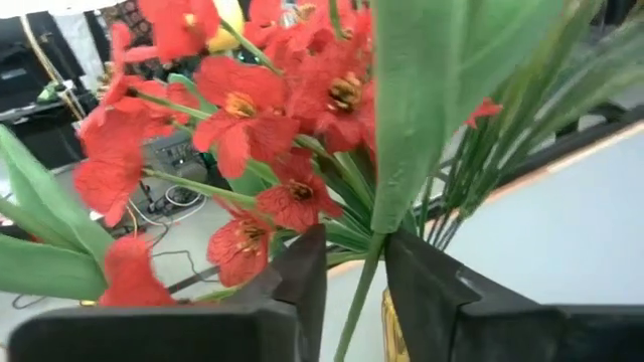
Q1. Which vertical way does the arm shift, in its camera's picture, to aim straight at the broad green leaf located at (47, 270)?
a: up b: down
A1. b: down

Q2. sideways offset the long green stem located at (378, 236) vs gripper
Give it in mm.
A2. 6mm to the right

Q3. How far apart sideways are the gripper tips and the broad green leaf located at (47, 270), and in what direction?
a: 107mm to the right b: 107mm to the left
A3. b: 107mm to the left

